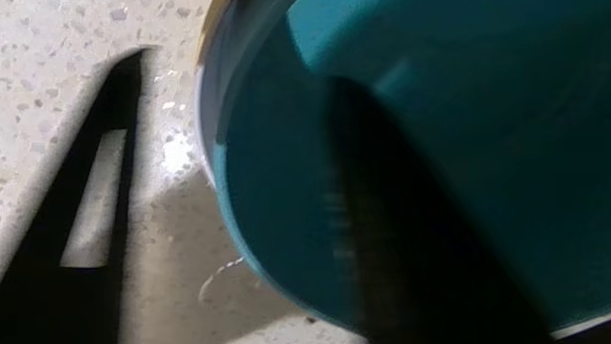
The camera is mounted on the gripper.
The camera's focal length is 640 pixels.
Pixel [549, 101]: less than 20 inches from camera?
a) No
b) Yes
b)
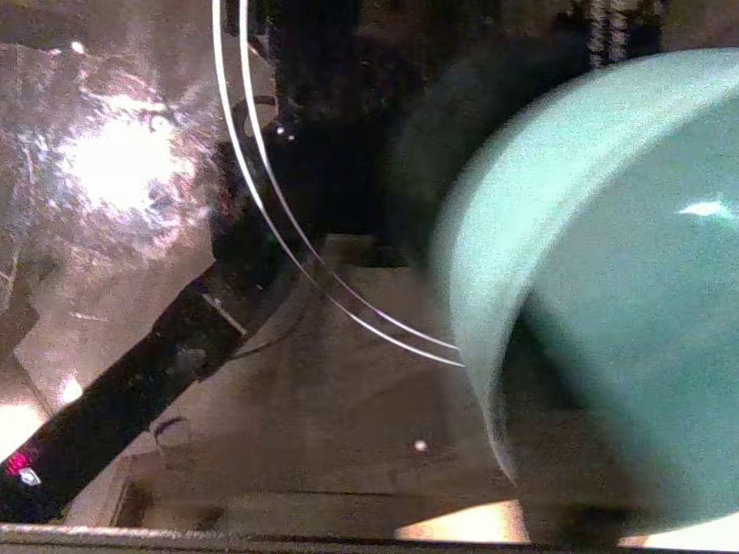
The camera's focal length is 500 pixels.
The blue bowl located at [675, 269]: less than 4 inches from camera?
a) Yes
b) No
b)
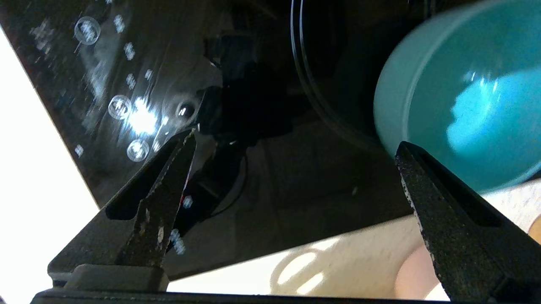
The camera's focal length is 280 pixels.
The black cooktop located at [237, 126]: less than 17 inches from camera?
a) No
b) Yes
b)
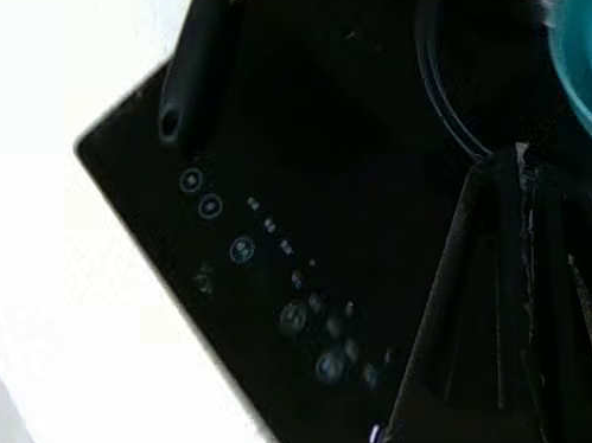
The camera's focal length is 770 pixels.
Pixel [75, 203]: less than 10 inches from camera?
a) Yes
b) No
b)
